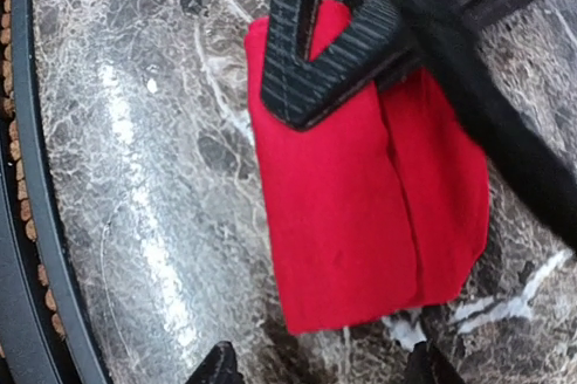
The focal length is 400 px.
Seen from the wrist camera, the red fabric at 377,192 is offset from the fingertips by 1 cm to the right.
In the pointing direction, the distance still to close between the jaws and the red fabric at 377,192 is 3 cm.
